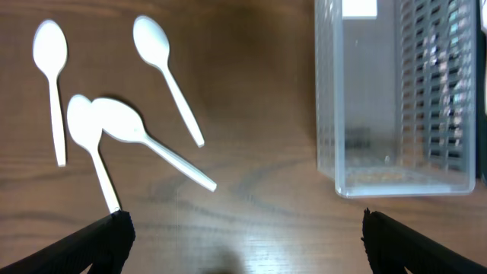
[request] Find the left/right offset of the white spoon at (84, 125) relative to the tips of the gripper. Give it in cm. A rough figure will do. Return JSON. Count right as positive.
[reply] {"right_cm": -19}
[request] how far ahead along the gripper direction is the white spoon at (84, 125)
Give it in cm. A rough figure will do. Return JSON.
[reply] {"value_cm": 19}
